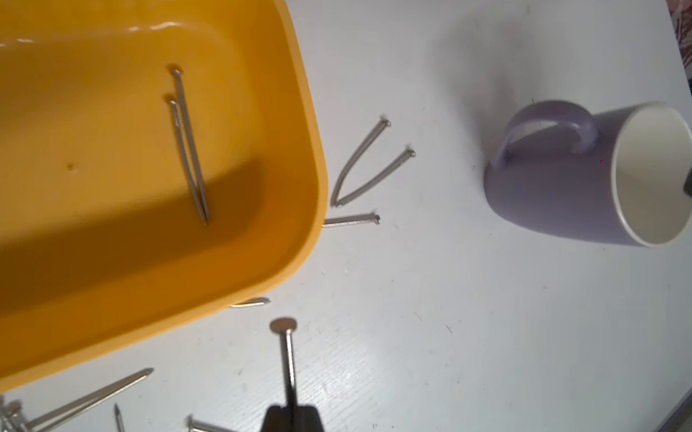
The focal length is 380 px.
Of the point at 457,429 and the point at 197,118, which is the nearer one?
the point at 197,118

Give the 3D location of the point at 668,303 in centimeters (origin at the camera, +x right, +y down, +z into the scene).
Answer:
(33.0, 8.4, 44.0)

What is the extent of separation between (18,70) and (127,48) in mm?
56

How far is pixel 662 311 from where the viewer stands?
435 mm

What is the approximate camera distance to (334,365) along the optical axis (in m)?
0.270

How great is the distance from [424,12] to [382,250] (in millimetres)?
174

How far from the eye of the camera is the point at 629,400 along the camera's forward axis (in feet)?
1.359

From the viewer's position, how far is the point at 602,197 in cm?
23.2

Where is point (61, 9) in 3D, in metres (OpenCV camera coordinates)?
(-0.144, -0.098, 0.173)

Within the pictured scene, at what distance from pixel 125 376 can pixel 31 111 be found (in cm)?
14.8

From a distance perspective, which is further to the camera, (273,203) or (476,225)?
(476,225)

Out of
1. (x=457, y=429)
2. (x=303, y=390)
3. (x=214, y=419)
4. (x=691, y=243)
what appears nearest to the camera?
(x=214, y=419)

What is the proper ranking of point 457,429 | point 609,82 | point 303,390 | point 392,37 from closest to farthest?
1. point 303,390
2. point 392,37
3. point 457,429
4. point 609,82

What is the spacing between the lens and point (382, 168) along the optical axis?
28.4cm

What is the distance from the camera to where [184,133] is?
0.716 ft

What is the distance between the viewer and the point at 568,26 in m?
0.366

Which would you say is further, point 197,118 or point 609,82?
point 609,82

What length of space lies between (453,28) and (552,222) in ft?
0.515

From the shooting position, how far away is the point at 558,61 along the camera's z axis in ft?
1.184

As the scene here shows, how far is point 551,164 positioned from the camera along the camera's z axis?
0.262 meters

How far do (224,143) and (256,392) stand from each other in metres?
0.152

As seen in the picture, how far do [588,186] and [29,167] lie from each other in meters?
0.312

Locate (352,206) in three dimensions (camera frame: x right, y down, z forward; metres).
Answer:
(0.003, -0.006, 0.274)
